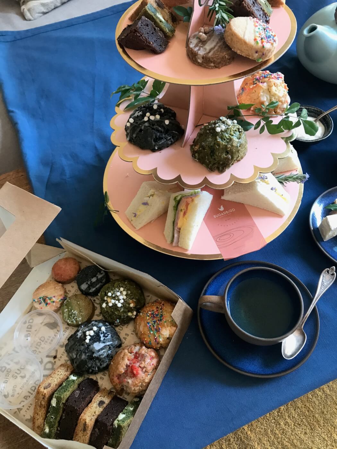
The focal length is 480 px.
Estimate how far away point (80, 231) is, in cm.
72.8
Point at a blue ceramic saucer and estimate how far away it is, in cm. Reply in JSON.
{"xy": [242, 349], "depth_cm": 60.2}
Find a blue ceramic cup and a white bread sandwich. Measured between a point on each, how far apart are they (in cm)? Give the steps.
Blue ceramic cup: pixel (259, 305), depth: about 59.6 cm
White bread sandwich: pixel (260, 194), depth: about 61.0 cm
Gap across the image: about 14.0 cm
Depth gap = 61.0 - 59.6 = 1.4 cm
Total distance = sqrt(gap across the image^2 + depth gap^2) = sqrt(14.0^2 + 1.4^2) = 14.1 cm
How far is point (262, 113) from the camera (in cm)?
58.4
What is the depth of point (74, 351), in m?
0.607
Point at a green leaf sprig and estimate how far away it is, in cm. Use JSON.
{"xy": [268, 121], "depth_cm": 57.0}
